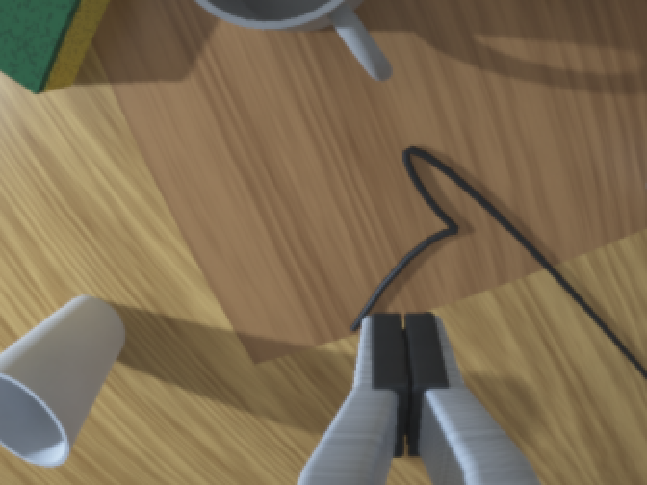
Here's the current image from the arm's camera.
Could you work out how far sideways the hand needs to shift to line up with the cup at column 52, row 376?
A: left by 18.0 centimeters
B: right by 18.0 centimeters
A

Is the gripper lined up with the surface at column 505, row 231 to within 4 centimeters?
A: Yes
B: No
B

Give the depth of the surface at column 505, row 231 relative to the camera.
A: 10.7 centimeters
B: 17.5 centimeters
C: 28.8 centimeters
C

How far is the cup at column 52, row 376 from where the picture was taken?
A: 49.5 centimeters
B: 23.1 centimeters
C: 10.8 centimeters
B

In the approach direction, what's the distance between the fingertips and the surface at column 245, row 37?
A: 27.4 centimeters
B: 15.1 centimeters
B

